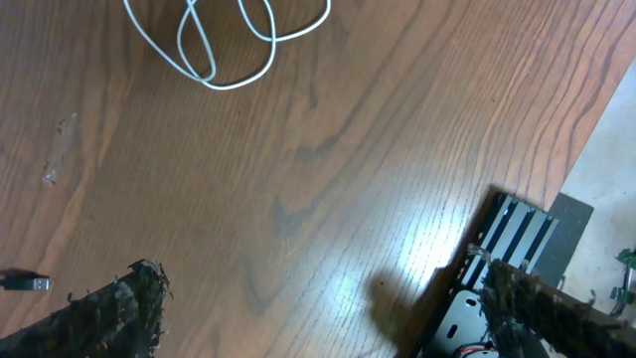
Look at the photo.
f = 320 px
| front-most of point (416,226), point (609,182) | Point (416,226). |
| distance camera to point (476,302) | 31.3 cm. |
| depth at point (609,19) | 31.3 cm. |
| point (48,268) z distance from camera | 34.7 cm. |
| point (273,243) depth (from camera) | 34.1 cm. |
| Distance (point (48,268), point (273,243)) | 24.8 cm. |
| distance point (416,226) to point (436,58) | 17.1 cm. |
